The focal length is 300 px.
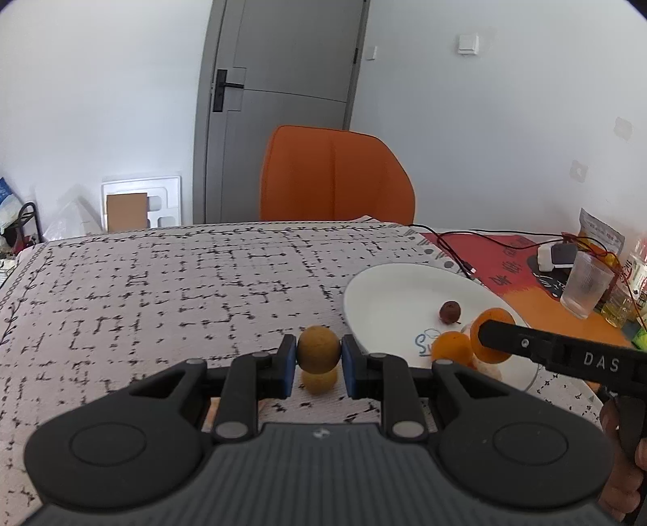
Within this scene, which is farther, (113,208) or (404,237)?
(113,208)

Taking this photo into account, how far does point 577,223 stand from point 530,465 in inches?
34.80

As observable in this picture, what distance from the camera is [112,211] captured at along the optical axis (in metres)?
1.297

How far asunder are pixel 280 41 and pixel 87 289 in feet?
5.193

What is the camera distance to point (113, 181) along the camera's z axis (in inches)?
49.89

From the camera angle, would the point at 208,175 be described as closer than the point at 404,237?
No

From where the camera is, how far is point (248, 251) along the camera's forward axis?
387 millimetres

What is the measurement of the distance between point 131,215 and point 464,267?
5.106 feet

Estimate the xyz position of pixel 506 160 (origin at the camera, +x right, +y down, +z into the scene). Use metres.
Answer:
(0.602, -0.357, 0.794)

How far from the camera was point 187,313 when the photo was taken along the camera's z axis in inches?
10.40

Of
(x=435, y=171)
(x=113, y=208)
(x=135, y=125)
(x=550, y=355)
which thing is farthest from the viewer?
(x=113, y=208)

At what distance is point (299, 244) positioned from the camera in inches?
16.90

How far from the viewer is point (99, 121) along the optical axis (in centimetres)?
109.1

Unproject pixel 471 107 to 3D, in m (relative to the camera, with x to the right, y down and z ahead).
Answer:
(0.544, -0.592, 0.876)

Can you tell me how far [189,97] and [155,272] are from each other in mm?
1368

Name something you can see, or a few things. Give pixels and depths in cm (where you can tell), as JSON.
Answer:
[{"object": "charger", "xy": [556, 255], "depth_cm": 50.6}, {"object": "white plate", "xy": [388, 291], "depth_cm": 32.0}, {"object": "small tan round fruit", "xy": [318, 349], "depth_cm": 13.1}, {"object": "plastic cup", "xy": [586, 289]}, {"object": "orange chair", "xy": [336, 178], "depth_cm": 80.3}]

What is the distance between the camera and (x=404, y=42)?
3.604 ft

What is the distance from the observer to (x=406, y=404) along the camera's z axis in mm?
70
